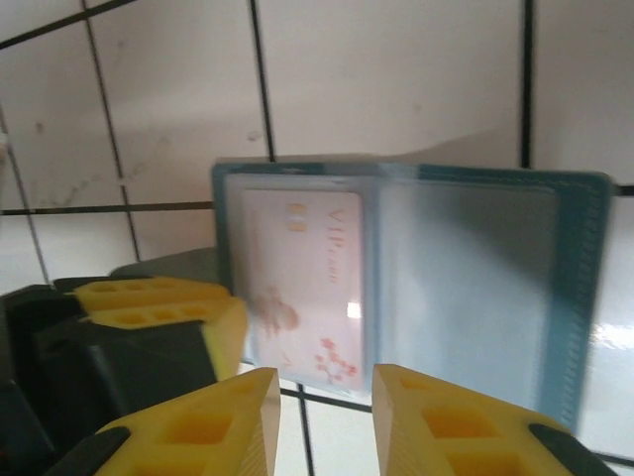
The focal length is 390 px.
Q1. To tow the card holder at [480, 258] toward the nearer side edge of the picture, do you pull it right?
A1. yes

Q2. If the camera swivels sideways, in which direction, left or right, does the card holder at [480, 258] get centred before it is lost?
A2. right

